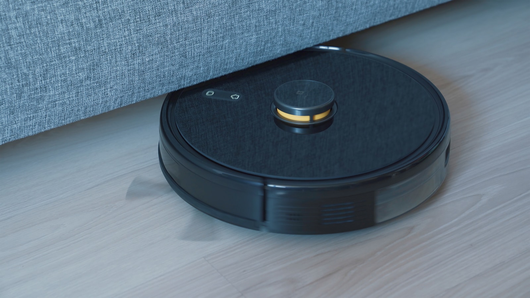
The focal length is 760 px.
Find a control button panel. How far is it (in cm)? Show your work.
Pixel: (222, 95)
Edges: (202, 93), (242, 97)
Apparent span = sqrt((242 - 202)^2 + (97 - 93)^2) = 40 px
Real span ≈ 5.3 cm
Depth = focal length * real span / apparent span = 760 * 5.3 / 40 = 100.7 cm
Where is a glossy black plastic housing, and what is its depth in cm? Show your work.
Pixel: (303, 192)
Edges: (169, 182), (443, 175)
Apparent span = sqrt((443 - 169)^2 + (182 - 175)^2) = 274 px
Real span ≈ 30.9 cm
Depth = focal length * real span / apparent span = 760 * 30.9 / 274 = 85.7 cm
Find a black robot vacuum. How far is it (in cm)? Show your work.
Pixel: (307, 143)
Edges: (158, 151), (449, 134)
Apparent span = sqrt((449 - 158)^2 + (151 - 134)^2) = 291 px
Real span ≈ 34.8 cm
Depth = focal length * real span / apparent span = 760 * 34.8 / 291 = 90.9 cm
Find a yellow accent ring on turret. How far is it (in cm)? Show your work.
Pixel: (303, 117)
Edges: (278, 113), (328, 114)
Apparent span = sqrt((328 - 278)^2 + (114 - 113)^2) = 50 px
Real span ≈ 6.2 cm
Depth = focal length * real span / apparent span = 760 * 6.2 / 50 = 94.2 cm
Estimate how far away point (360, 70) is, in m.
1.042
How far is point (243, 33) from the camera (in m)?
1.024
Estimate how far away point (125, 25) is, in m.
0.933
